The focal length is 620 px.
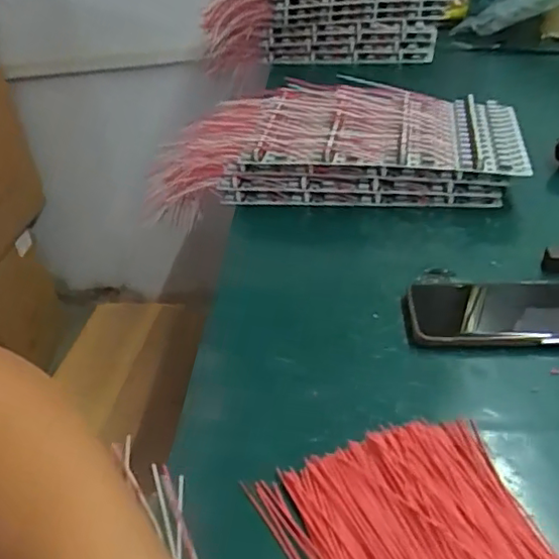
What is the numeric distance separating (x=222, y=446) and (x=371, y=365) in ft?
0.411

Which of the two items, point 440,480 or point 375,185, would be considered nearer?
point 440,480

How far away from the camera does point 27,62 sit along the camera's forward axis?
1326 millimetres

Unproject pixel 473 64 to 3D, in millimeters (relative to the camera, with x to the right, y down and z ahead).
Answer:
(297, -328, 989)

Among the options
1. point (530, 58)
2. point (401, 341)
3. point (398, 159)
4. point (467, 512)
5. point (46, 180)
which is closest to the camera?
point (467, 512)

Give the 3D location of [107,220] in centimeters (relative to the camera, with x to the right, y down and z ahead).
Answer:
(-44.0, -15.0, 158.7)

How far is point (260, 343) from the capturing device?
0.504 meters

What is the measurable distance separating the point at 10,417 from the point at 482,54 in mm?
897

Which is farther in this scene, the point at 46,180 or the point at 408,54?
the point at 46,180

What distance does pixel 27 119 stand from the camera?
56.30 inches

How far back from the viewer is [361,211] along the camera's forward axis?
66.2 cm

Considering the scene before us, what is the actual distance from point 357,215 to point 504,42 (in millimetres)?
576

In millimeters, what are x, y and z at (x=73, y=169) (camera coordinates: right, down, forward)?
(-498, -265, 1504)

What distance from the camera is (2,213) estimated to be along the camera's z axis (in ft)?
4.691

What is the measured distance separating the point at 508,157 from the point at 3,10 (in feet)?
3.529

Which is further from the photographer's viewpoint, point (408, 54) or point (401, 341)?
point (408, 54)

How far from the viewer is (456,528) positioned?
0.321 meters

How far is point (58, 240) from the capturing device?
1694 millimetres

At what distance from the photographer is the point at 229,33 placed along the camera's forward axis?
3.640ft

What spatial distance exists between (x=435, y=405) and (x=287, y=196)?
0.333 meters

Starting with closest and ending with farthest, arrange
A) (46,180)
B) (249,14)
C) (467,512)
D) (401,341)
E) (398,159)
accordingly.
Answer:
(467,512) < (401,341) < (398,159) < (249,14) < (46,180)

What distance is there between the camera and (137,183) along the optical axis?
4.868 ft

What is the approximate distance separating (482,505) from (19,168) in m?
1.371
